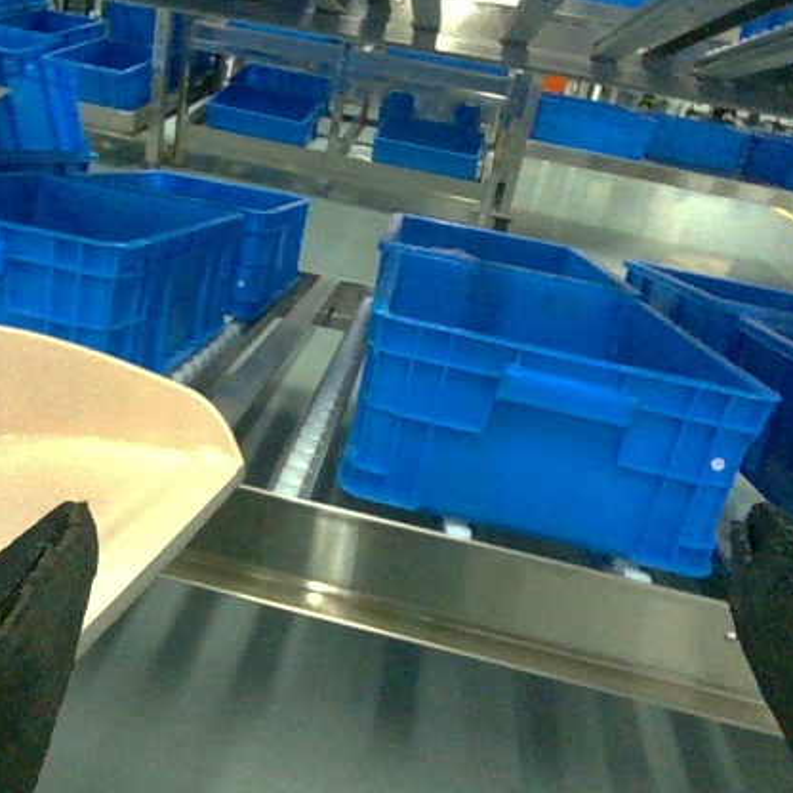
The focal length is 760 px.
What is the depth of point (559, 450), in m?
0.59
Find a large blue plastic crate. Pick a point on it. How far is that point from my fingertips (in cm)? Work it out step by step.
Where the fingertips would meet: pixel (383, 520), depth ≈ 10.1 cm
Large blue plastic crate: pixel (532, 403), depth ≈ 57.2 cm
Forward = object depth − fingertip depth = 57.2 − 10.1 = 47.1 cm
Right of the fingertips ≈ 15.5 cm
Down from the fingertips ≈ 1.9 cm
Distance = √(forward² + right² + down²) = √(47.1² + 15.5² + 1.9²) = 49.6 cm
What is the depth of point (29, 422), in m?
0.34
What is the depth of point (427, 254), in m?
0.99
